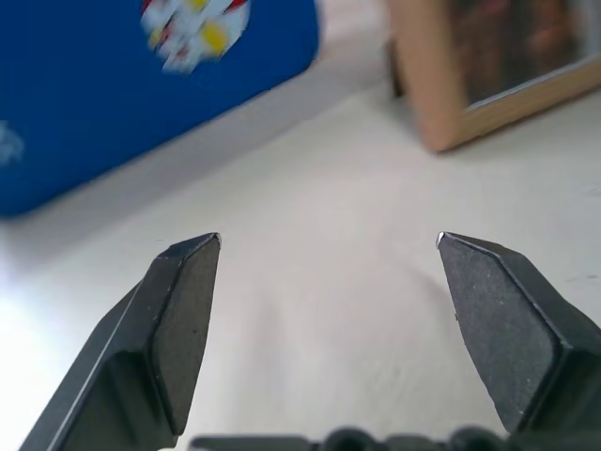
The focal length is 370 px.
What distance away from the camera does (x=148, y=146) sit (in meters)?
0.26

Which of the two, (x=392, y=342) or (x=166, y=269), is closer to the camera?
(x=166, y=269)

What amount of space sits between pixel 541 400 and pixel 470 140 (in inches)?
5.73

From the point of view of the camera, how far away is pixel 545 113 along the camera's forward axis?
18.5 centimetres

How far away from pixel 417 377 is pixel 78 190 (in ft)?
0.80

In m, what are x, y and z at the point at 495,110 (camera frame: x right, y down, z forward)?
(0.088, -0.053, 0.166)

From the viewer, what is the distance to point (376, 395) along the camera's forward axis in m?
0.10

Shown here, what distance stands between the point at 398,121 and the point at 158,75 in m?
0.16

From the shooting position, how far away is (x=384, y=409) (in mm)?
97

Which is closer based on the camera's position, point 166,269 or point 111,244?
point 166,269

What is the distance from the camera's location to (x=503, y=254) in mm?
79

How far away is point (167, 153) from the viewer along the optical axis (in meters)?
0.26

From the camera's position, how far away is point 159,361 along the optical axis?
0.06 m

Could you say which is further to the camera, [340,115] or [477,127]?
[340,115]

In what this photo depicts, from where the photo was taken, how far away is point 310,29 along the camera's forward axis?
0.913 feet

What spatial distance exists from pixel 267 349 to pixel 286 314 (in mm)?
14

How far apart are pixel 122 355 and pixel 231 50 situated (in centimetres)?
24.6

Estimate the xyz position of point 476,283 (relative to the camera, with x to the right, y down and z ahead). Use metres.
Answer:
(0.041, 0.013, 0.085)

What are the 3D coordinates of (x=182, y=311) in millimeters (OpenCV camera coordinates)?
(-23, 17, 73)

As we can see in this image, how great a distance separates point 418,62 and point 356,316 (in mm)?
108

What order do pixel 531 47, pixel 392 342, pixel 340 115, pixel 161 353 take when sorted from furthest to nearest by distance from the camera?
1. pixel 340 115
2. pixel 531 47
3. pixel 392 342
4. pixel 161 353

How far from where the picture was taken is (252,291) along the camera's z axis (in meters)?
0.13

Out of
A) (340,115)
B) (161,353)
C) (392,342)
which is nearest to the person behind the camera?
(161,353)
